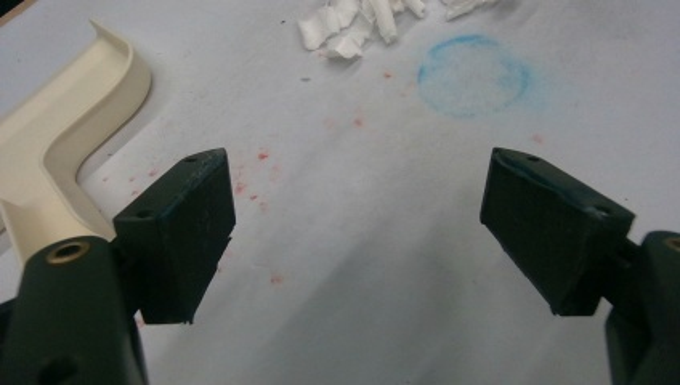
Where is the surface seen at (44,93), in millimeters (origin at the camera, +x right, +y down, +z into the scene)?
(-195, -65, 228)

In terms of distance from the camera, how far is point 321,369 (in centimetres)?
10.8

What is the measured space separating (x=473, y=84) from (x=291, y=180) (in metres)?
0.088

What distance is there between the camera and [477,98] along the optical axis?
0.143m

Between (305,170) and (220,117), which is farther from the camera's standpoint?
(220,117)

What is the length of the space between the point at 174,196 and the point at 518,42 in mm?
154

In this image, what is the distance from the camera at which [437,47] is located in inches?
6.41

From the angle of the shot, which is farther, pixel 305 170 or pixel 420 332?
pixel 305 170

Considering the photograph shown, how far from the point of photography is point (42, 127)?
0.211 meters

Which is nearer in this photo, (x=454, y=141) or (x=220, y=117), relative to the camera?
(x=454, y=141)

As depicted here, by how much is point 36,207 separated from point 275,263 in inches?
5.35

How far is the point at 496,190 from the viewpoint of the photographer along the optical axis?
0.092m

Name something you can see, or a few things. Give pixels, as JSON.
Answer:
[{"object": "faint blue chalk ring", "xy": [475, 74]}]

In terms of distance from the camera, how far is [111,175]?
176 millimetres

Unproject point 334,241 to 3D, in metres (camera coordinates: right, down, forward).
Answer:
(-0.001, 0.018, 0.128)

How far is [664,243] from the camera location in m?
0.066

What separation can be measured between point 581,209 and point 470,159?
65 millimetres

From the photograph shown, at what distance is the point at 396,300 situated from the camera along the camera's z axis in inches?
4.43
